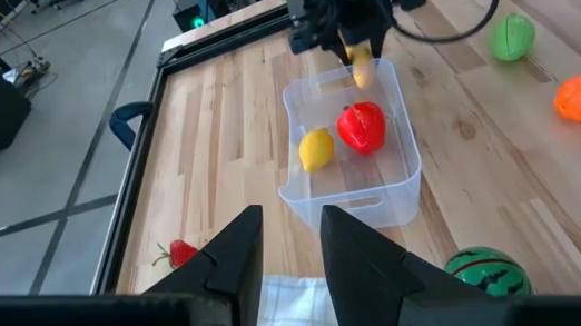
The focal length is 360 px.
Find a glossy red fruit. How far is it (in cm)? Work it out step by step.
Position in the image: (360, 122)
Opposite edges: (361, 102), (361, 152)
Apparent span = 152 − 102 = 50 px
Physical span ≈ 6.3 cm
Distance = focal length × physical span / apparent span = 360 × 6.3 / 50 = 45.4 cm
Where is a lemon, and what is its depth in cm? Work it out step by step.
Position in the image: (318, 142)
Opposite edges: (311, 132), (322, 166)
Apparent span = √((322 − 311)² + (166 − 132)²) = 36 px
Physical span ≈ 4.7 cm
Distance = focal length × physical span / apparent span = 360 × 4.7 / 36 = 47.0 cm
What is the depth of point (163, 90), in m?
0.80
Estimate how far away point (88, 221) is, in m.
2.14
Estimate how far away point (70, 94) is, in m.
3.59
